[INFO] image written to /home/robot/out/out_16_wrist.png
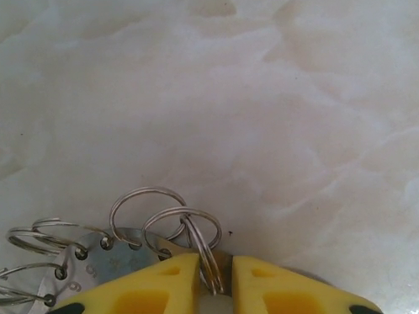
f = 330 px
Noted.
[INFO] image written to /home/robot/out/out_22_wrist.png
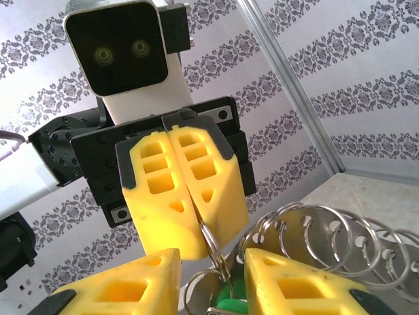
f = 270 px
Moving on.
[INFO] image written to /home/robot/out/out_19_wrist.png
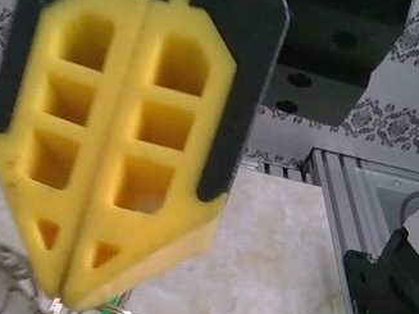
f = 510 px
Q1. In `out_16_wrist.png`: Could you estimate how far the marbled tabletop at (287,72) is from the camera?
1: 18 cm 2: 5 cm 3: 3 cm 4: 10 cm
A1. 4

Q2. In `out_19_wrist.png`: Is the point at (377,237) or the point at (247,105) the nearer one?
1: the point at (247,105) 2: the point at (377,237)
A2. 1

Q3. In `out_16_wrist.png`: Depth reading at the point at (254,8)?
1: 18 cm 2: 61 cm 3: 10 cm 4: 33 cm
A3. 3

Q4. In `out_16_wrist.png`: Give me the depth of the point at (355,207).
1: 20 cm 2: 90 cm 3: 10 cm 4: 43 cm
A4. 3

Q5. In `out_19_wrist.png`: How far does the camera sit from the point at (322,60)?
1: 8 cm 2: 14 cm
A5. 2

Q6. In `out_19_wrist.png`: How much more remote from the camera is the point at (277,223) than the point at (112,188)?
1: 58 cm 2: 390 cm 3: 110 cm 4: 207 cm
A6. 1

